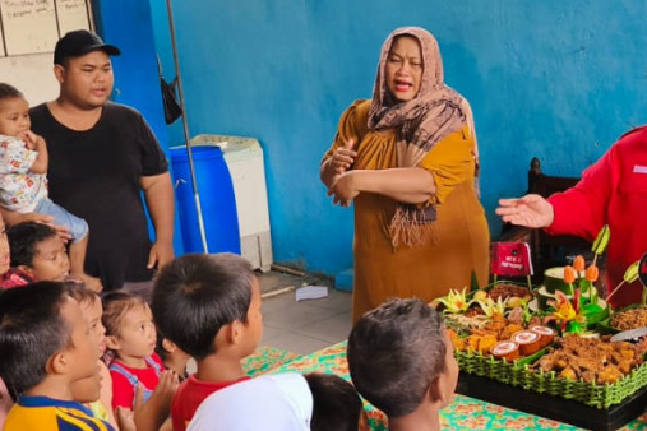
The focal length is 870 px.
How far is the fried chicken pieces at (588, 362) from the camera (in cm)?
209.0
